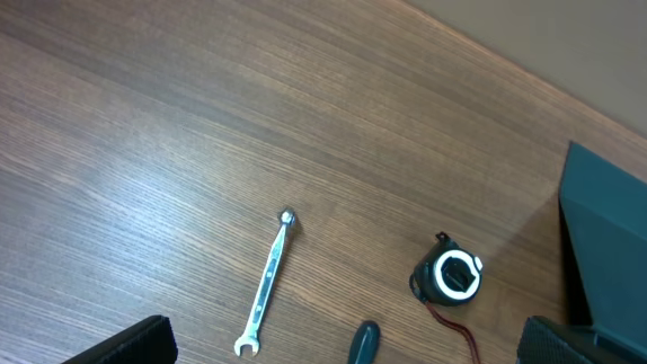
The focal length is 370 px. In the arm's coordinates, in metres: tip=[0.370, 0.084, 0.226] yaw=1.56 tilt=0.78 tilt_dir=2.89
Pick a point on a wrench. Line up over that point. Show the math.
Wrench: at (248, 339)
Spot straight below the gripper: (285, 320)
Error right in the picture ≈ -0.030 m
Error up in the picture ≈ -0.015 m
Picture right, in the arm's axes = (cos(yaw), sin(yaw)) = (cos(1.56), sin(1.56)) = (0.011, 1.000)
Picture up, in the arm's axes = (-sin(yaw), cos(yaw)) = (-1.000, 0.011)
Move = error right * picture right + error up * picture up = -0.030 * (0.011, 1.000) + (-0.015) * (-1.000, 0.011) = (0.015, -0.030) m
New position = tip + move = (0.370, 0.084) + (0.015, -0.030) = (0.385, 0.054) m
Length of the move = sqrt(0.015^2 + (-0.030)^2) = 0.034 m
Lined up to begin with (within 0.02 m)? 0.034 >= 0.02, so no
